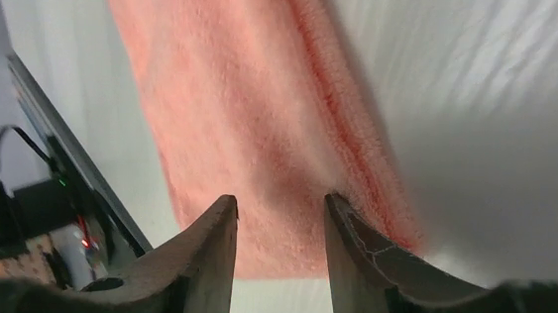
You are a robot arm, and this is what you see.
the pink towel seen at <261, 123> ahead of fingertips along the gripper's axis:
3.7cm.
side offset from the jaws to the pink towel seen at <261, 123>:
0.8cm to the left.
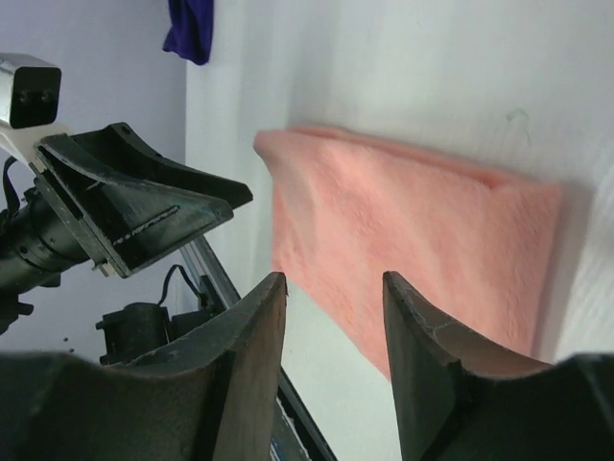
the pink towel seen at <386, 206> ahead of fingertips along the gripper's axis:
8.0cm.
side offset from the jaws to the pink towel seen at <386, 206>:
2.9cm to the right.
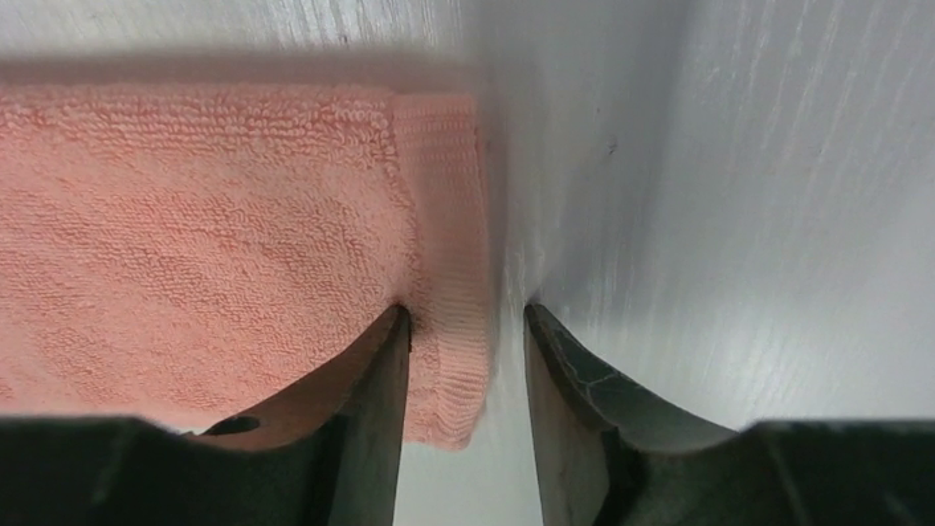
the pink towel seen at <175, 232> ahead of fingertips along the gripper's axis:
0.9cm.
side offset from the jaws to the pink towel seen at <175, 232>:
7.0cm to the left.
